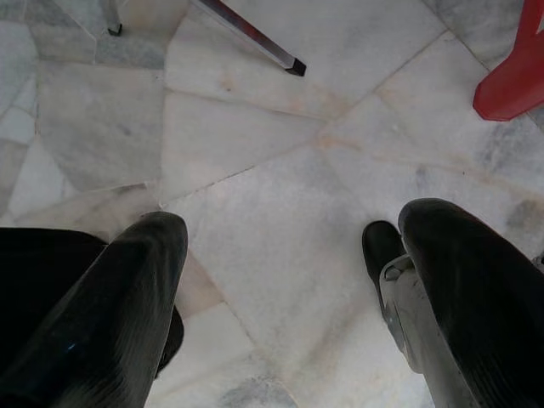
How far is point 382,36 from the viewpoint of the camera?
2.075 feet

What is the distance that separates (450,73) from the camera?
0.614 metres

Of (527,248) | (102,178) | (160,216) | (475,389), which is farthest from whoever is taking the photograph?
(102,178)

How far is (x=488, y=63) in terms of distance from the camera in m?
0.605

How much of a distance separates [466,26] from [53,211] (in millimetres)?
894

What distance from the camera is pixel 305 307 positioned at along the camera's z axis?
2.116 ft

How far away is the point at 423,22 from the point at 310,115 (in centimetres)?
25.9

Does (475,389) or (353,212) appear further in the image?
(353,212)

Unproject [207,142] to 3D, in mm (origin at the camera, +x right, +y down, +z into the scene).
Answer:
(-132, -125, 687)

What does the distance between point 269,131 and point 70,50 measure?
19.21 inches

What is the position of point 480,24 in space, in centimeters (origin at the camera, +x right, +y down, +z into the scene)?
(36.2, -31.9, 60.7)

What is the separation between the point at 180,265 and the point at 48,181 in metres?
0.816

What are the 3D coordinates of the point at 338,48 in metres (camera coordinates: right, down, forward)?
(0.119, -0.292, 0.644)

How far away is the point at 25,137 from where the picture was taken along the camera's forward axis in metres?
0.774

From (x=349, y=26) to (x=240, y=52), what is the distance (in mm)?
212

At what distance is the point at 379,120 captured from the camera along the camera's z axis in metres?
0.633

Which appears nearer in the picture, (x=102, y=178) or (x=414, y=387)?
(x=414, y=387)

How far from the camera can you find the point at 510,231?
1.961 ft

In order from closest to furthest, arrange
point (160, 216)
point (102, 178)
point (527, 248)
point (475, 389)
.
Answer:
point (475, 389), point (160, 216), point (527, 248), point (102, 178)

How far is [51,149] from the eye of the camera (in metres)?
0.759

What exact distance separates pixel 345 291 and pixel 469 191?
0.281 m

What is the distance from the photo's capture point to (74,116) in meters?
0.749

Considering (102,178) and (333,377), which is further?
(102,178)
